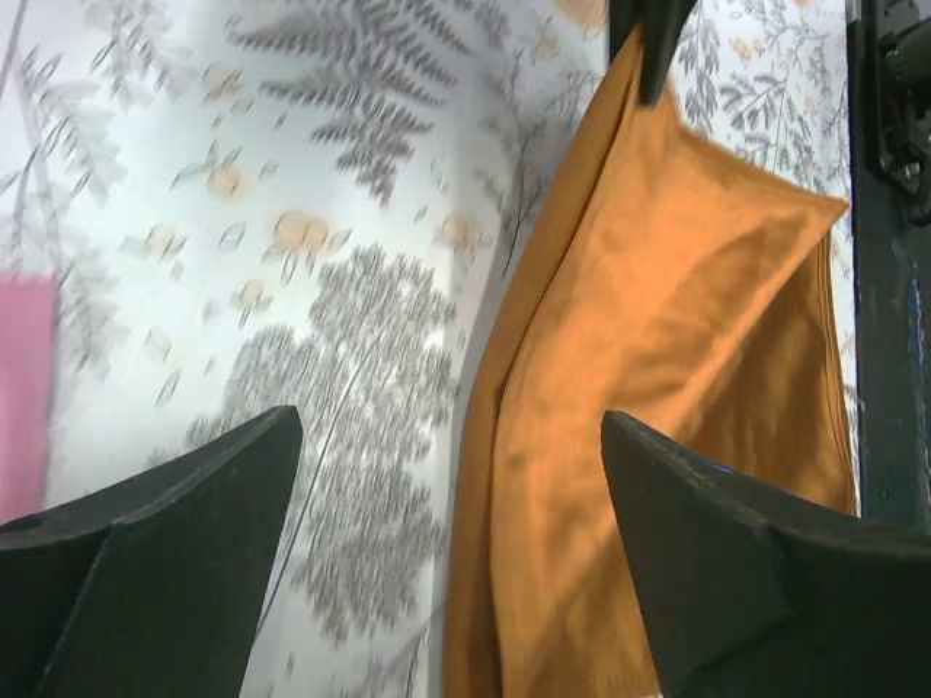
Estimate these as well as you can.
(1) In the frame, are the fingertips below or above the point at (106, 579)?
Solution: Above
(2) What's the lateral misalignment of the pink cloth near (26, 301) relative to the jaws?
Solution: Left 9.8 centimeters
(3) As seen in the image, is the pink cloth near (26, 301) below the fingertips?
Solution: No
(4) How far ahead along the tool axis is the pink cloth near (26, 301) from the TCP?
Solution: 1.1 centimeters
